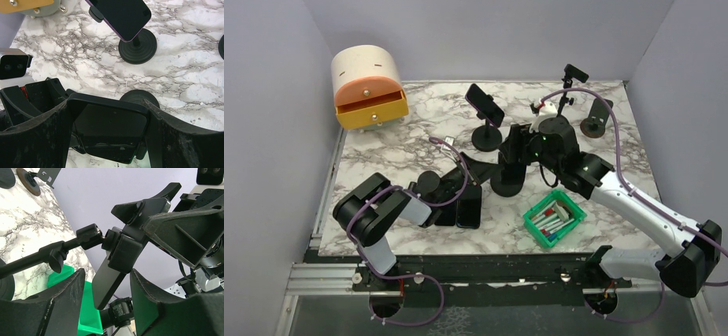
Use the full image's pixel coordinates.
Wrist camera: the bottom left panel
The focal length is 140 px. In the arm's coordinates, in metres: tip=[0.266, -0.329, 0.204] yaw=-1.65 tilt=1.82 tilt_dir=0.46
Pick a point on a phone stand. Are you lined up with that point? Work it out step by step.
Phone stand: at (120, 252)
Spot straight below the gripper: (106, 271)
Gap right in the image: about -0.014 m (as if seen from straight overhead; perspective puts the point's pixel right of the landing spot)
Gap up in the image: about -0.009 m (as if seen from straight overhead; perspective puts the point's pixel above the landing spot)
Image right, in the arm's axes = (cos(yaw), sin(yaw)) = (cos(-1.65), sin(-1.65)) = (-0.079, -0.997)
Image up, in the arm's axes = (-sin(yaw), cos(yaw)) = (0.997, -0.079)
Move = gap right * image right + gap up * image up = -0.014 * (-0.079, -0.997) + (-0.009) * (0.997, -0.079) = (-0.008, 0.015) m
Goal = tip + move = (0.266, -0.329) + (-0.008, 0.015) = (0.258, -0.314) m
Distance to move = sqrt((-0.008)^2 + 0.015^2) = 0.017 m
Lined up (within 0.02 m)? 0.017 < 0.02, so yes
